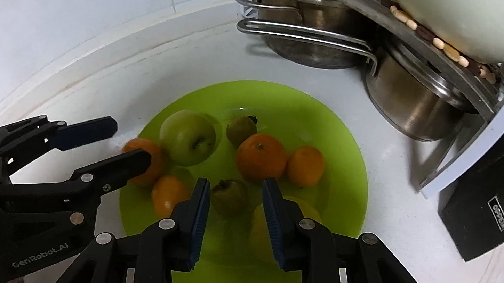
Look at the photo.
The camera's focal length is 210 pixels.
width (the green apple at (187,135)) (centimetres): 4.5
the green plate at (228,278)–the green apple at (187,135) distance (centimetres): 11.6
the green plate at (228,278) depth from viewpoint (centimetres): 12.7
